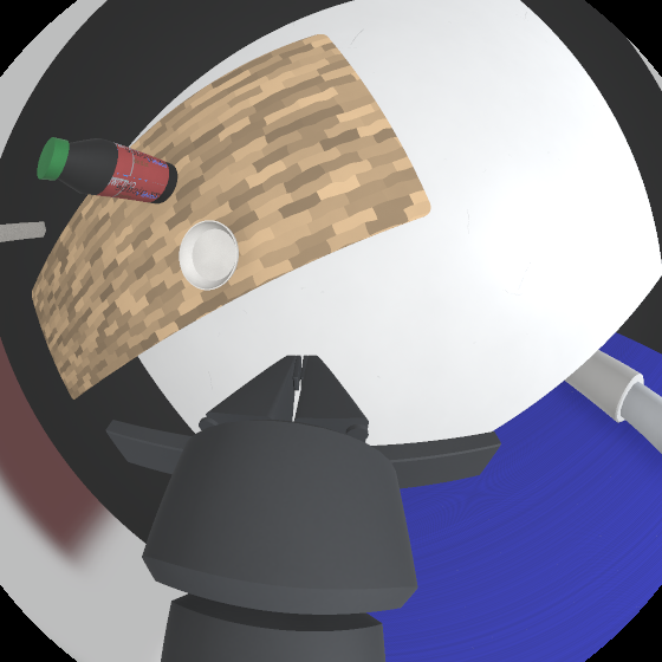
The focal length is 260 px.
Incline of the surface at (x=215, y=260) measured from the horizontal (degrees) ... 0
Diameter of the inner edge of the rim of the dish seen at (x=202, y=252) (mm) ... 60
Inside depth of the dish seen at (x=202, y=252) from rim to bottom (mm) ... 13
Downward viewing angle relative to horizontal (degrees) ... 73
